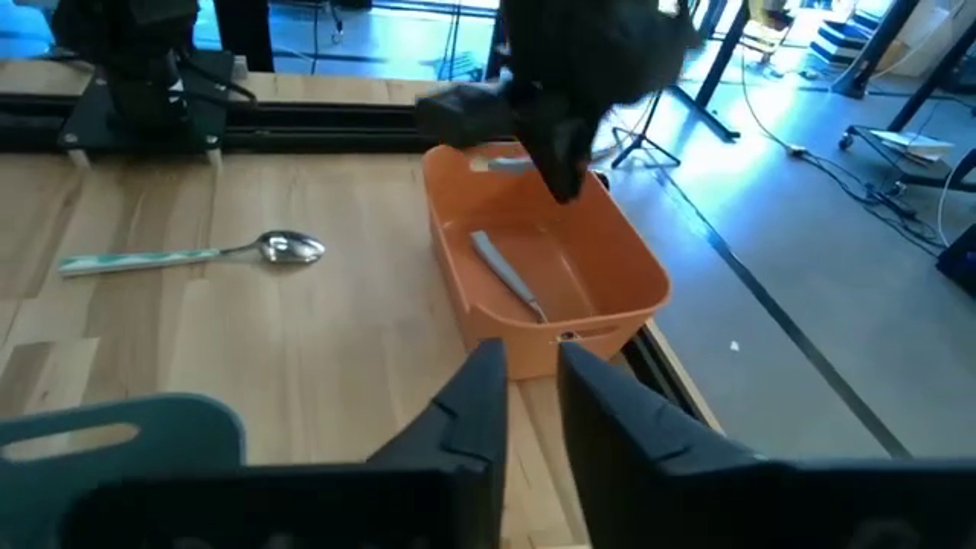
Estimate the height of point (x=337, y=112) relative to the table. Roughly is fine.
2 centimeters
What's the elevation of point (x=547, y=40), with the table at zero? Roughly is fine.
21 centimeters
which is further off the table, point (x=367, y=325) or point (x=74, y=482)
Point (x=74, y=482)
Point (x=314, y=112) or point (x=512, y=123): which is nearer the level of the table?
Point (x=314, y=112)
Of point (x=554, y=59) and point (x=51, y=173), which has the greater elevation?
Point (x=554, y=59)
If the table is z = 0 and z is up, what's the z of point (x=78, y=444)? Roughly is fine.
5 centimeters
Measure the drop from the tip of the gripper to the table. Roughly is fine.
21 centimeters
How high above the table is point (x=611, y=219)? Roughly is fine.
7 centimeters
